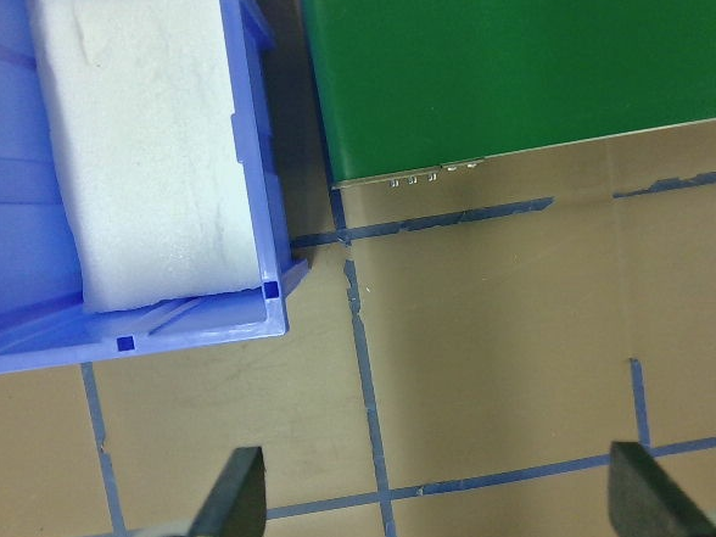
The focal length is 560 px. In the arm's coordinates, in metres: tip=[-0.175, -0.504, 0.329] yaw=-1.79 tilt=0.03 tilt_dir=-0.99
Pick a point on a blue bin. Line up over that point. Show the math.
Blue bin: pixel (42, 325)
Spot straight below the gripper: (394, 288)
Offset right in the picture ≈ -0.260 m
Offset up in the picture ≈ -0.012 m
Picture right, in the arm's axes = (cos(yaw), sin(yaw)) = (cos(-1.79), sin(-1.79)) = (-0.217, -0.976)
Picture up, in the arm's axes = (-sin(yaw), cos(yaw)) = (0.976, -0.217)
Move = offset right × picture right + offset up × picture up = -0.260 × (-0.217, -0.976) + (-0.012) × (0.976, -0.217) = (0.045, 0.256) m
Goal = tip + move = (-0.175, -0.504) + (0.045, 0.256) = (-0.130, -0.248) m
Length of the move = √(0.045² + 0.256²) = 0.260 m
Lined up before moving (within 0.02 m)? 0.260 ≥ 0.02, so no
